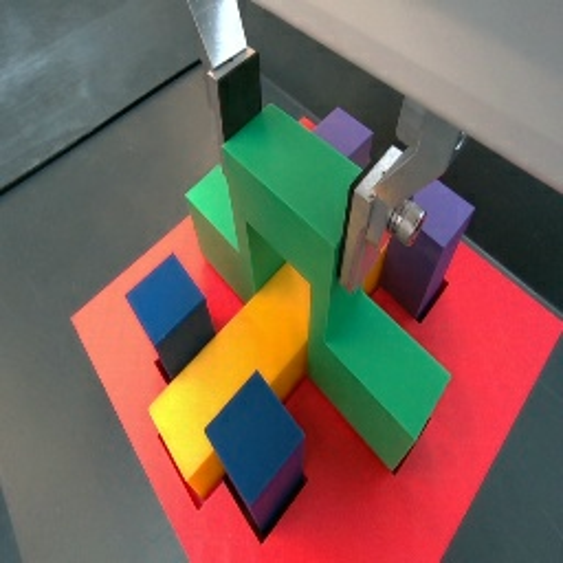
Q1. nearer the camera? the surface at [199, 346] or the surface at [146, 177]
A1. surface at [199, 346]

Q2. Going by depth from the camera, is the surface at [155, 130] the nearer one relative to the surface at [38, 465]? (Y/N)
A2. N

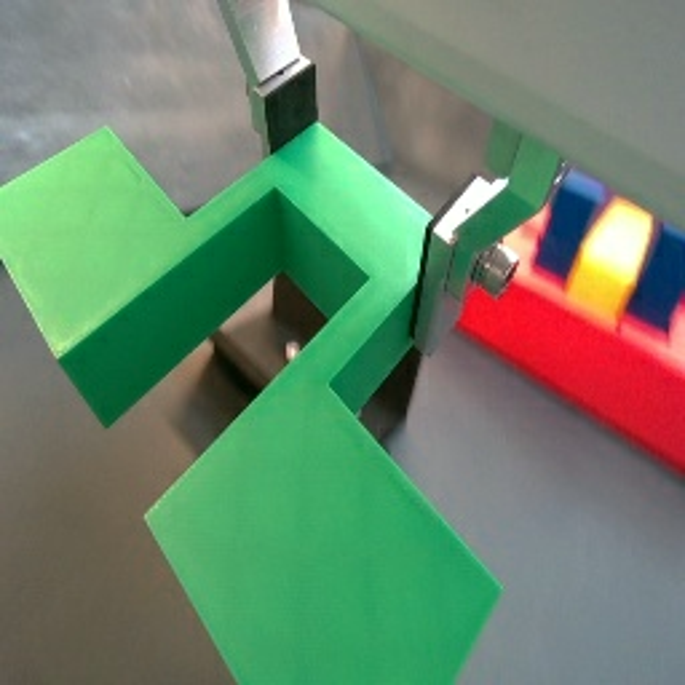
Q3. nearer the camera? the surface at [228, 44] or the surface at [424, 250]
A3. surface at [424, 250]

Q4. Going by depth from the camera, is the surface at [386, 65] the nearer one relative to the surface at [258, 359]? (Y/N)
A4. N

